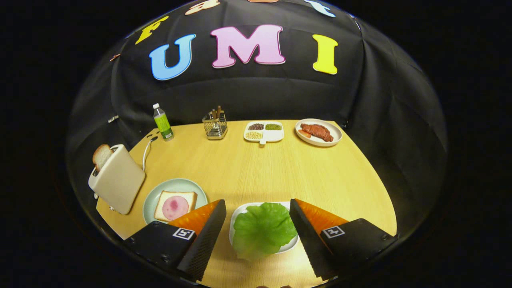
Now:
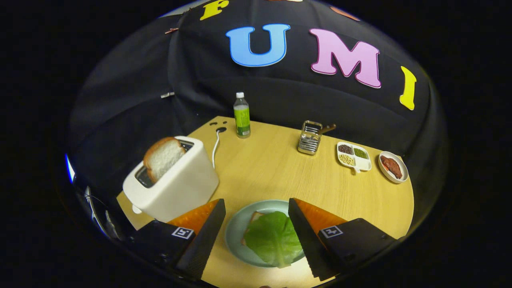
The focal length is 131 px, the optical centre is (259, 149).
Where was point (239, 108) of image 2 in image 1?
[157, 117]
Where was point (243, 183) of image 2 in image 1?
[161, 174]
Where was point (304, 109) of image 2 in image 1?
[215, 103]
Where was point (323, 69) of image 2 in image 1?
[223, 63]
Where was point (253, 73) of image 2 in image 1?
[171, 84]
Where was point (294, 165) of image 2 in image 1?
[201, 152]
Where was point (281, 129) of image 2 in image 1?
[200, 126]
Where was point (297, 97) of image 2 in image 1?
[206, 95]
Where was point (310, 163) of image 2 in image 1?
[216, 147]
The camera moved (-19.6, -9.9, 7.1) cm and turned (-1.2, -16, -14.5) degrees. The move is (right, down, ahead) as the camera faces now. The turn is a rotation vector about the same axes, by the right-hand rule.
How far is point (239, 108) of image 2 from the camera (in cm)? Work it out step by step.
Same point in image 1: (157, 117)
Lens distortion: too large to triangulate
Estimated depth: about 48.5 cm
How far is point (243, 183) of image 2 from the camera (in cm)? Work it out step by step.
Same point in image 1: (161, 174)
Lens distortion: too large to triangulate
Estimated depth: about 37.1 cm
